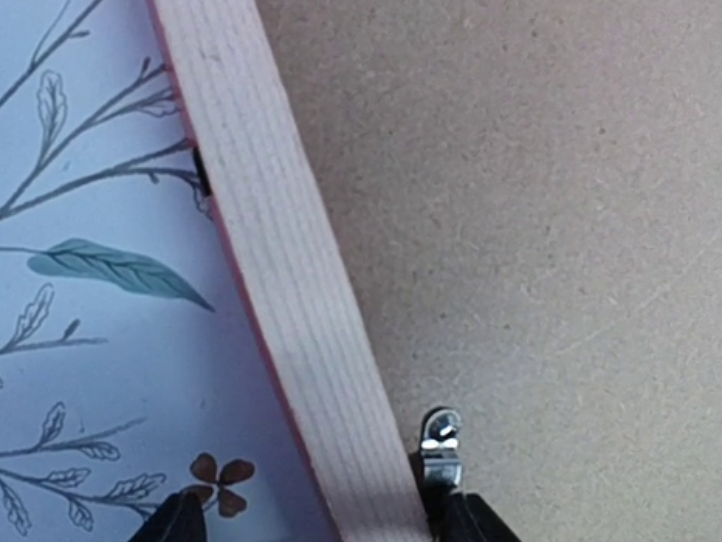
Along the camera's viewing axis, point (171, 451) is 9.3 cm out.
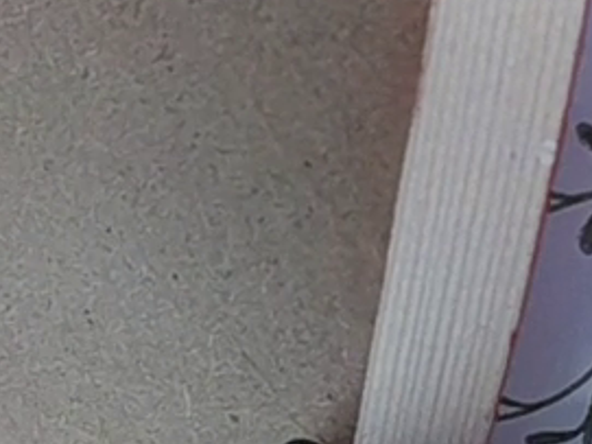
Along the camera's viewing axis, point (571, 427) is 9.8 cm out.
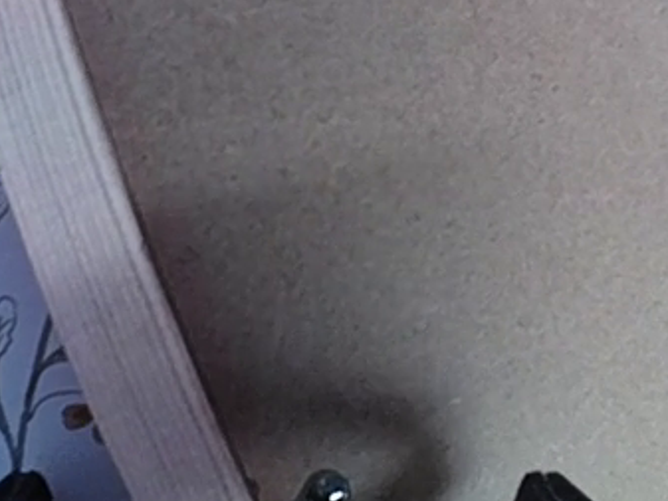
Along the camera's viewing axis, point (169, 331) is 8.8 cm out.
